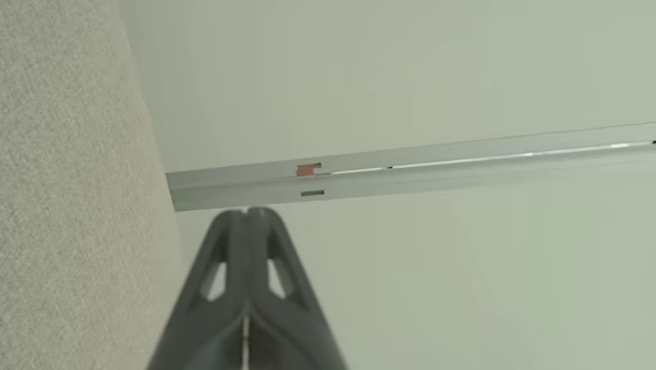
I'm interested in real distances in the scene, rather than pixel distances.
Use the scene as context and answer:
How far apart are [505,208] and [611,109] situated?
187 millimetres

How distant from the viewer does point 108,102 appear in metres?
0.355

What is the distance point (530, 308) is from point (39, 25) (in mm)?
860

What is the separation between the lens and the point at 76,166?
0.972 ft

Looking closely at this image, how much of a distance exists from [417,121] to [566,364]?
500 mm

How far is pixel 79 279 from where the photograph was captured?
290 millimetres

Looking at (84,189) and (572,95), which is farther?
(572,95)

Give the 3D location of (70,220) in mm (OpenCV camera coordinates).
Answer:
(-136, 19, 285)

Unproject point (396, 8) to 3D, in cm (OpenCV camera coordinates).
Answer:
(8.4, -22.1, 74.0)

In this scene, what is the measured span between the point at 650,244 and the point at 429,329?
341 millimetres

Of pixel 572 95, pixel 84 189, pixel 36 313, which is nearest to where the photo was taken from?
pixel 36 313

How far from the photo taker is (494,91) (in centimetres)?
79.5

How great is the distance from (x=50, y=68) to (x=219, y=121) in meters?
0.505

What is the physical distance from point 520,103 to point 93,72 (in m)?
0.613

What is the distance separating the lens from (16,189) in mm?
239

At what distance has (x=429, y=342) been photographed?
95.8cm

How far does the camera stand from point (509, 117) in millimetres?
812

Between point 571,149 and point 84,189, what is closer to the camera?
point 84,189

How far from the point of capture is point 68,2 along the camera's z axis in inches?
12.19

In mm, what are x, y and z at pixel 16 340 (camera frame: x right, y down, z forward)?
(-136, 68, 228)

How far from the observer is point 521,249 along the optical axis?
0.904 metres

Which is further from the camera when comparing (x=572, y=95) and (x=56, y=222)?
(x=572, y=95)

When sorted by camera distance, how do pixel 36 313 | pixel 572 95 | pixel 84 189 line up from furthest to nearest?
1. pixel 572 95
2. pixel 84 189
3. pixel 36 313
